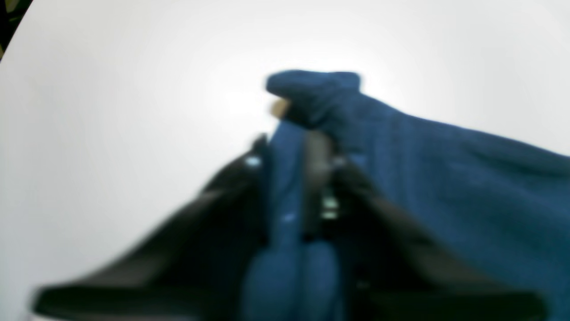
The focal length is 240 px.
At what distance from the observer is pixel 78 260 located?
0.421ft

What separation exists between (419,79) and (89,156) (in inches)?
7.56

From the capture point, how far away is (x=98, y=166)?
0.140 metres

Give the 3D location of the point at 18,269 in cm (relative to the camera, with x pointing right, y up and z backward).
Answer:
(-15.3, -6.0, -13.3)

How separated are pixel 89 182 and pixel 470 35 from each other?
22.5 cm

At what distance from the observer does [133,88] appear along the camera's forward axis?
148 mm

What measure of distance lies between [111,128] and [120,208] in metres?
0.050

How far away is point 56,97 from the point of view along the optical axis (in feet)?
0.520

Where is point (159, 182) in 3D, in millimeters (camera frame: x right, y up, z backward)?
(-71, -11, -131)

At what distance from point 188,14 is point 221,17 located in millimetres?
23

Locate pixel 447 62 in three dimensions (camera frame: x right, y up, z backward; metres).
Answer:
(0.082, 0.052, -0.125)

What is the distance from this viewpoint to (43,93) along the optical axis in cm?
16.1

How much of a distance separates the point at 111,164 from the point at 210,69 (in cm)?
7.9

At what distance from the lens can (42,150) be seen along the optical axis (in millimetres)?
150

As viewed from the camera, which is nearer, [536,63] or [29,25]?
[536,63]

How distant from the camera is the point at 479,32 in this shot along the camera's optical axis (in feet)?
0.408

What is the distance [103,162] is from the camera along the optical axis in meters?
0.140

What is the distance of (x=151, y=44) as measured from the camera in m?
0.154

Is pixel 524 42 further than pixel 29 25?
No

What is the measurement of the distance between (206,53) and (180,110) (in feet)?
0.125
